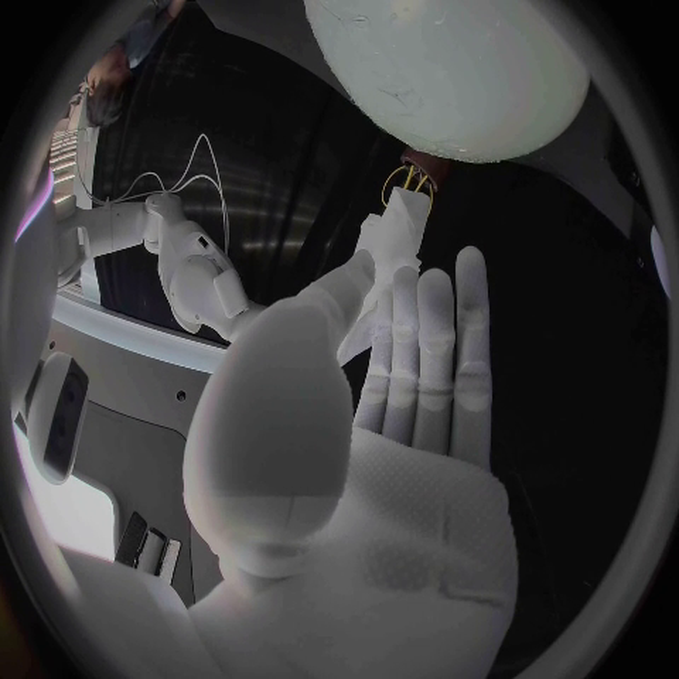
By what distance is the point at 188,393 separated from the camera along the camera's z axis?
3.506 ft

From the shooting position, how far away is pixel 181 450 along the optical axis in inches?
34.34

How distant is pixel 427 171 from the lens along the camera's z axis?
0.250 metres

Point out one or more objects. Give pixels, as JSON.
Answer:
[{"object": "scissors", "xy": [406, 178]}]
